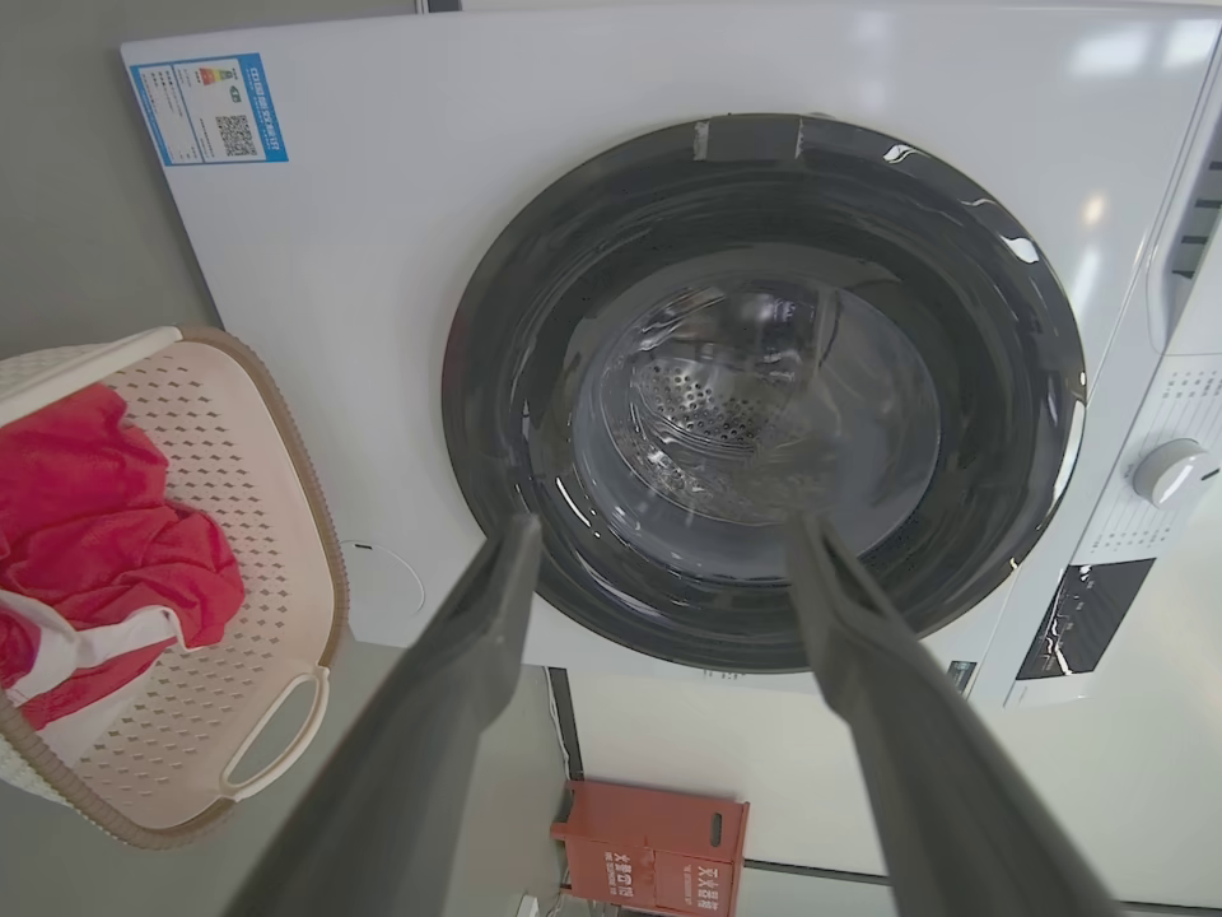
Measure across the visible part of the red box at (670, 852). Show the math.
Real size ~ 55.5 cm
Opposite edges: (553, 836), (742, 862)
Size in the image = sqrt((742 - 553)**2 + (862 - 836)**2) = 191 px
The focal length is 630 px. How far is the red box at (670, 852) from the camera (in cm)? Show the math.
Distance = focal length * real size / size in the image = 630 * 55.5 / 191 = 183.1 cm
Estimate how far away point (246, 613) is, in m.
0.531
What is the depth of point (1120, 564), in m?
0.592
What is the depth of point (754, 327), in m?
0.508
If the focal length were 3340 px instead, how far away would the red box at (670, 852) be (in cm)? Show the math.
Distance = focal length * real size / size in the image = 3340 * 55.5 / 191 = 970.5 cm
